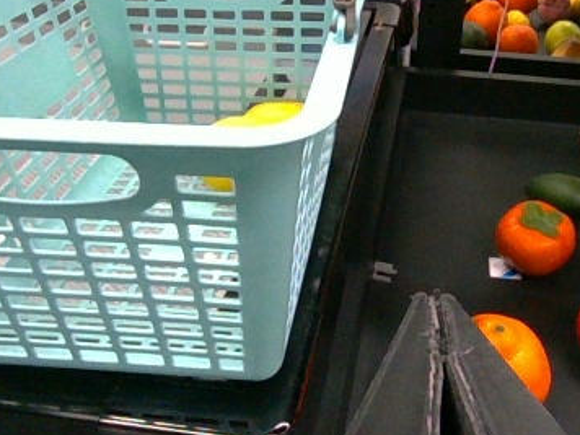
At what distance from the camera does point (150, 38) appear? Measure in m. A rough figure will do. about 0.62 m
At what distance from the camera does point (494, 414) appear? Measure in m. A rough figure will do. about 0.07 m
At what distance from the camera does point (518, 31) appear? Measure in m. A rough figure will do. about 1.20 m
At what distance from the camera does point (59, 360) appear? Measure in m. A rough figure will do. about 0.40 m
